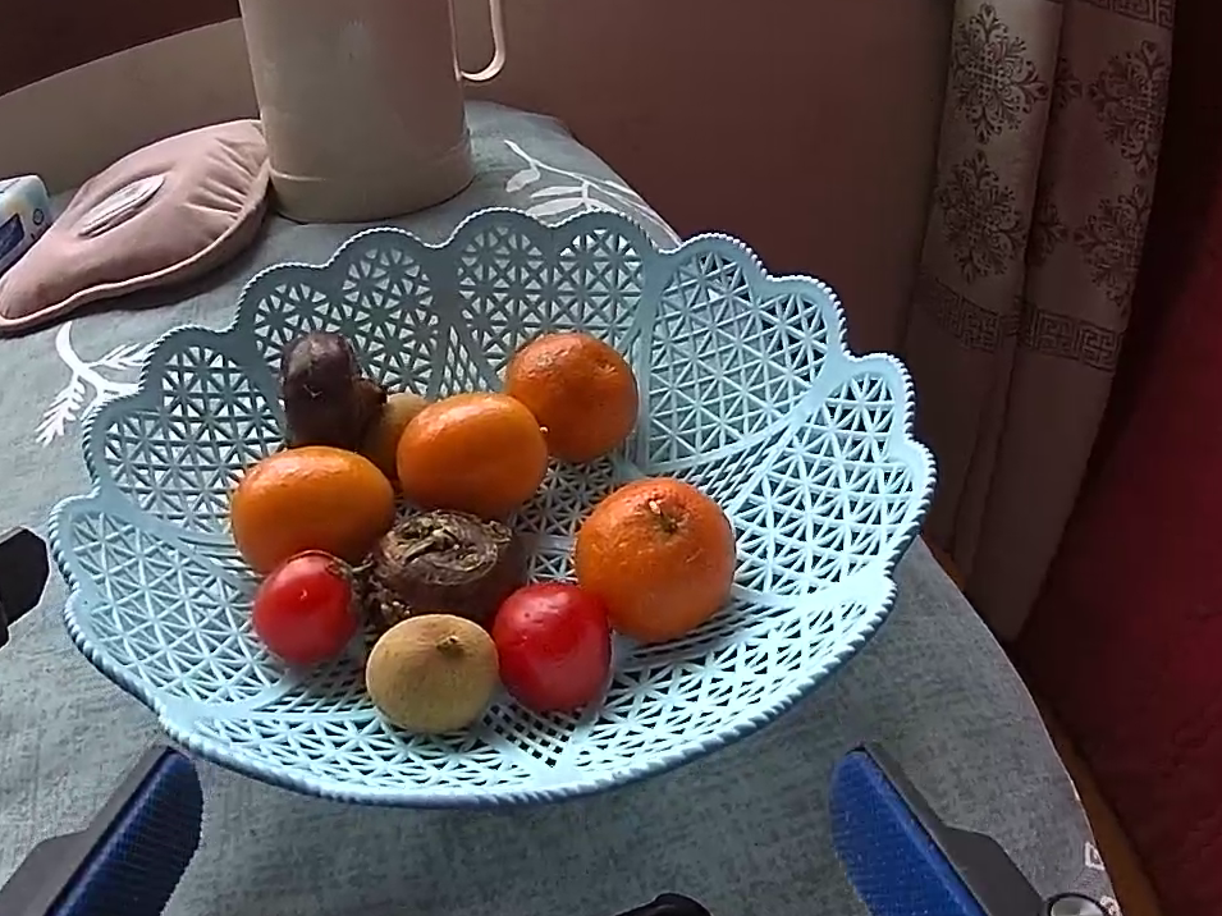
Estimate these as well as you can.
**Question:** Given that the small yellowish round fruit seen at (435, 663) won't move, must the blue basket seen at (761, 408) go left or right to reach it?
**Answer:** left

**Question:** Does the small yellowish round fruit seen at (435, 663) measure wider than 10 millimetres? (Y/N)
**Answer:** Y

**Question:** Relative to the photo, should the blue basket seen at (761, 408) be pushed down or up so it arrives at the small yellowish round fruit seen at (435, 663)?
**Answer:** down

